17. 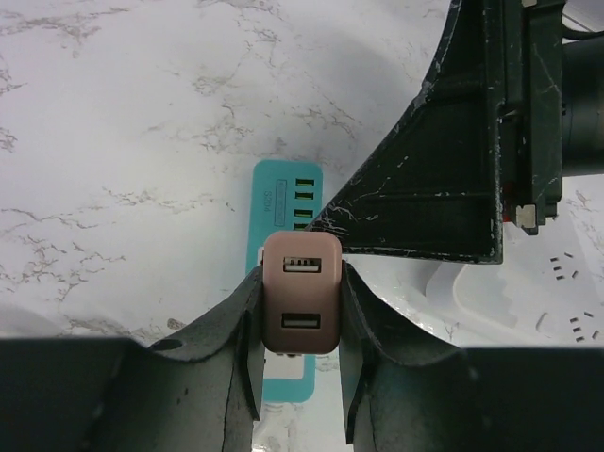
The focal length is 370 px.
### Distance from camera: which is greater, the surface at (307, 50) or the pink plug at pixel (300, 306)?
surface at (307, 50)

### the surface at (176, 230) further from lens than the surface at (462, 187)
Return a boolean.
true

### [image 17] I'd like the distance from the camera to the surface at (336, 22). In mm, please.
314

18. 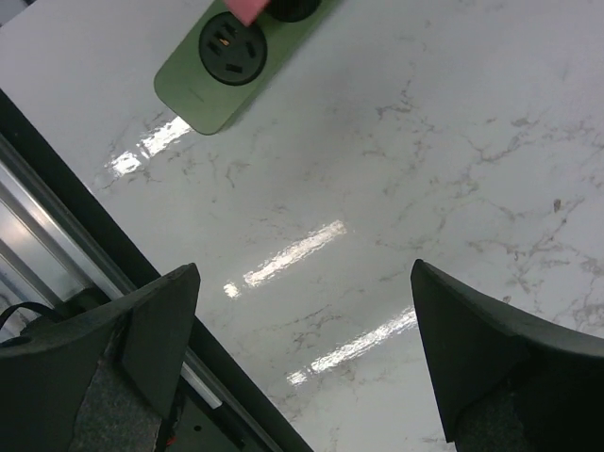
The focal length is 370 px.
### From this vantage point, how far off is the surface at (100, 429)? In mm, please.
81

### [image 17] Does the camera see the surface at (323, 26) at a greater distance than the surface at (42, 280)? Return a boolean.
true

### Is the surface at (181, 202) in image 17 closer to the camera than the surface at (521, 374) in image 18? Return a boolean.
false

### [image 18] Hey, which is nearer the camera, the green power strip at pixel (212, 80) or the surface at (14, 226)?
green power strip at pixel (212, 80)

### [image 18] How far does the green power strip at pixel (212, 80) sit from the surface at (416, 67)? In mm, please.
130

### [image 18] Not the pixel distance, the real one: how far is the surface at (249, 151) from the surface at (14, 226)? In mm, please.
171

